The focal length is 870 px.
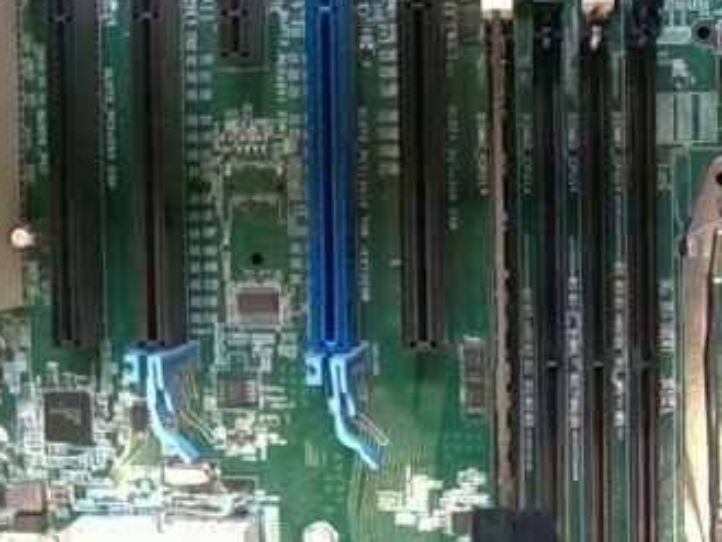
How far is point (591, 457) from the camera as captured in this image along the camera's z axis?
19.3cm

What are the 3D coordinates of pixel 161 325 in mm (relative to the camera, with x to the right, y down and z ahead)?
(-45, 12, 202)

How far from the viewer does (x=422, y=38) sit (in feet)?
0.615

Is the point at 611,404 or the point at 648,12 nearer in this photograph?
the point at 648,12

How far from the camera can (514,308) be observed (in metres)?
0.194

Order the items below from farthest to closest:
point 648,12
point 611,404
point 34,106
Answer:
point 34,106
point 611,404
point 648,12

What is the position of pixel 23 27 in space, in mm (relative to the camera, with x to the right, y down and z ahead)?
(-81, -59, 211)

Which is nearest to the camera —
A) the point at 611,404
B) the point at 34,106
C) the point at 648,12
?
the point at 648,12

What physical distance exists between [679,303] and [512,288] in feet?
0.122

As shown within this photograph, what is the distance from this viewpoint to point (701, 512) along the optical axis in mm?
190

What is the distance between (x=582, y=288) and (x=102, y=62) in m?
0.125

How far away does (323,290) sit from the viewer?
195 millimetres

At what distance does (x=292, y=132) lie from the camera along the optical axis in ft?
0.664

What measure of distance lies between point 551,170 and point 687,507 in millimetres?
82

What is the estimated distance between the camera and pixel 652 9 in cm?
16.9

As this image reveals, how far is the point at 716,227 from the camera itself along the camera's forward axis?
0.184m

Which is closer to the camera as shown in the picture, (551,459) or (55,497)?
(551,459)

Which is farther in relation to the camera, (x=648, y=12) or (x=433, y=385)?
(x=433, y=385)

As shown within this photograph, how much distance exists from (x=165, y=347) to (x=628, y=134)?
0.375ft

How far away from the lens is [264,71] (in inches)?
7.97

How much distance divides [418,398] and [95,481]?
8.1 centimetres

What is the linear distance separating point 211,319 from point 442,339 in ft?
0.181

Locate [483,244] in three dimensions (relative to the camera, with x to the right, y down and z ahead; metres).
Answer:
(0.028, -0.006, 0.195)
